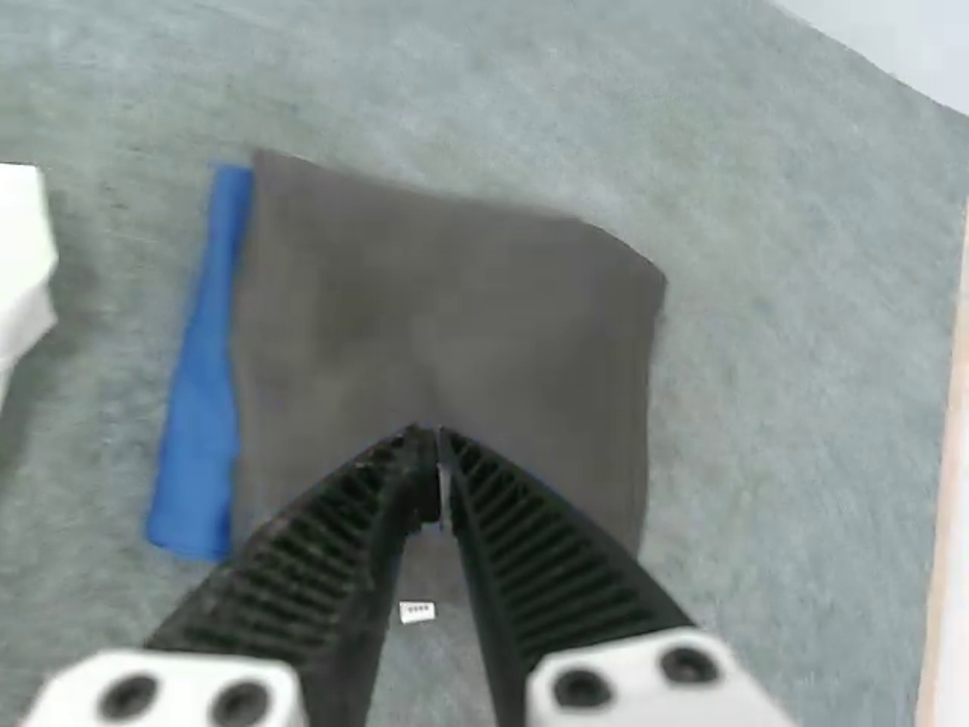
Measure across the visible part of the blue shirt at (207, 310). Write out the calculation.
Physical span ≈ 13.7 cm
Edges: (185, 557), (221, 166)
Span in the image = √((221 − 185)² + (557 − 166)²) = 393 px
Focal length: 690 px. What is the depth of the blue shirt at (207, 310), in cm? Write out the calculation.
Distance from the camera = focal length × physical span ÷ span in the image = 690 × 13.7 ÷ 393 = 24.1 cm
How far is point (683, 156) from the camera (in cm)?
35.1
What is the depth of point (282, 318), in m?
0.250
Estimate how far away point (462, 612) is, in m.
0.290
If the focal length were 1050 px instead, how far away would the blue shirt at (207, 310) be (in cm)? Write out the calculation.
Distance from the camera = focal length × physical span ÷ span in the image = 1050 × 13.7 ÷ 393 = 36.6 cm
